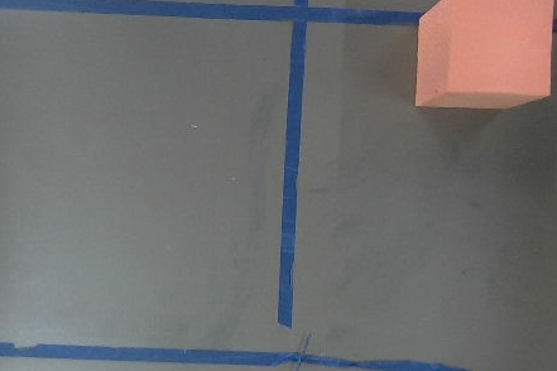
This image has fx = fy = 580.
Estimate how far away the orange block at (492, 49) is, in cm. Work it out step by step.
True size ≈ 8.1 cm
Edges: (419, 47), (550, 51)
Apparent size = √((550 − 419)² + (51 − 47)²) = 131 px
Depth = focal length × true size / apparent size = 580 × 8.1 / 131 = 35.9 cm
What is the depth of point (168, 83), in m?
0.401
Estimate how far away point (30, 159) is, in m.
0.404
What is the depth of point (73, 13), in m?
0.396
